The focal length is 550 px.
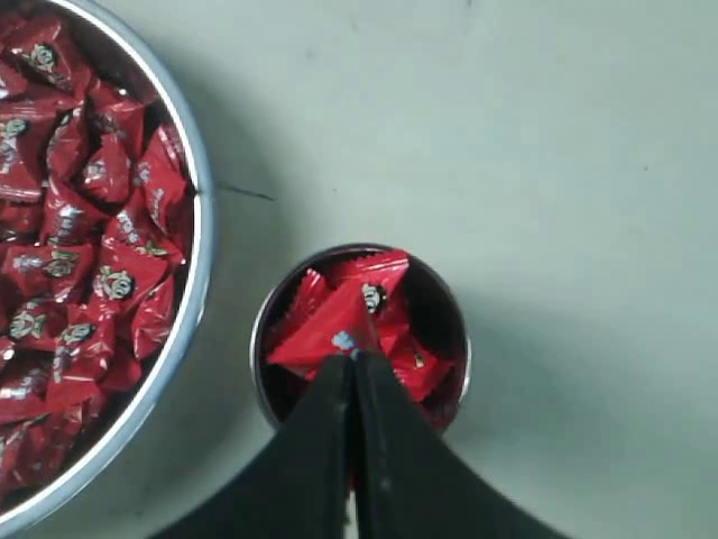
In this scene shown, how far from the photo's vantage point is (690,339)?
24.1cm

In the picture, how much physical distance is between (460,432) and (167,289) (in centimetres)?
13.4

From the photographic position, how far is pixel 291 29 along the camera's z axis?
26.9cm

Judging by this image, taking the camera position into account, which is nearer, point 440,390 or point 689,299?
point 440,390

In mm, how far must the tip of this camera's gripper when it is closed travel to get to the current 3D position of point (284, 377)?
54

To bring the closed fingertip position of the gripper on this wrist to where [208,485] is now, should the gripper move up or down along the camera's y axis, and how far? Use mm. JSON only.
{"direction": "down", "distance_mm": 67}

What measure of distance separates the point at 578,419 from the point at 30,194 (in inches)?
9.65

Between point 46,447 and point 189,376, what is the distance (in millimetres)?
57

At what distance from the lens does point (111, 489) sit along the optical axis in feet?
0.754

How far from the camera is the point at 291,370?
0.550ft

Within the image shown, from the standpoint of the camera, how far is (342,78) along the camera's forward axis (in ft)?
0.867

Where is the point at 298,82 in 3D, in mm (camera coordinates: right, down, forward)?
(-28, -77, 264)

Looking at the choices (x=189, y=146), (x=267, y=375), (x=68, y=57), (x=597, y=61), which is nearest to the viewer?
(x=267, y=375)

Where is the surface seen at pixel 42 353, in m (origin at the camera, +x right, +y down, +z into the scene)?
(-0.126, 0.043, 0.222)

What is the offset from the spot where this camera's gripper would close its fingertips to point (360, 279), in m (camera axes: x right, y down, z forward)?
(0.001, -0.022, 0.047)

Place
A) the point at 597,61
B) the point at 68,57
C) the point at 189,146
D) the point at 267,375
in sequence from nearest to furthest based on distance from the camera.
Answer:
the point at 267,375 < the point at 189,146 < the point at 68,57 < the point at 597,61

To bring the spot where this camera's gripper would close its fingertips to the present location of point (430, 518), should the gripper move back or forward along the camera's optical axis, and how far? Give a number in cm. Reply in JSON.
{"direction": "back", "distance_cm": 5.8}

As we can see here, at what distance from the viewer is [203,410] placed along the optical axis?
23.6 cm

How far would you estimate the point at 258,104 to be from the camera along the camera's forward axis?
262mm

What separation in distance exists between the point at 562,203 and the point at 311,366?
149 millimetres

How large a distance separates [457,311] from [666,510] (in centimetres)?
14.6

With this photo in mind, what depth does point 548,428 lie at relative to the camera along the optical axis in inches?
9.22

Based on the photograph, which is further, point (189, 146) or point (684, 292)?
point (684, 292)

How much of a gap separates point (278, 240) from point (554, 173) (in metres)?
0.130

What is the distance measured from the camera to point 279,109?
0.262m

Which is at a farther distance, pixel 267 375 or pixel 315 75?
pixel 315 75

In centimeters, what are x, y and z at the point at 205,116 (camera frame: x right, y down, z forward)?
(-7.1, -6.0, 26.1)
